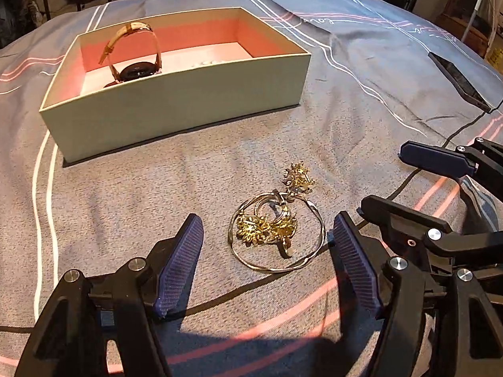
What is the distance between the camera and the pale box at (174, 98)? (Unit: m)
That's 0.15 meters.
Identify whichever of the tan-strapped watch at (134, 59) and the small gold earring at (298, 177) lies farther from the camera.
It's the tan-strapped watch.
